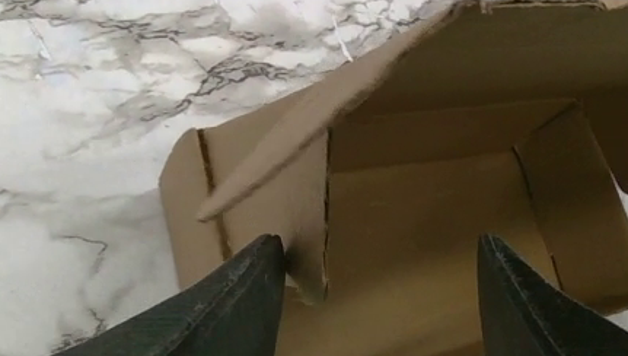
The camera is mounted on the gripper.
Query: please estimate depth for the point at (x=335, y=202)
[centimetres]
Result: around 26.7 centimetres
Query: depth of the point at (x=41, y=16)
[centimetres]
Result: around 25.5 centimetres
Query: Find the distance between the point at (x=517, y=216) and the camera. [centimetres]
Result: around 29.0 centimetres
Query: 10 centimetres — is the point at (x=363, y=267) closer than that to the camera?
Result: no
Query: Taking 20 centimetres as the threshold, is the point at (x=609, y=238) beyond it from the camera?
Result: yes
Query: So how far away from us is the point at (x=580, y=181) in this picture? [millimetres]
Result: around 268 millimetres
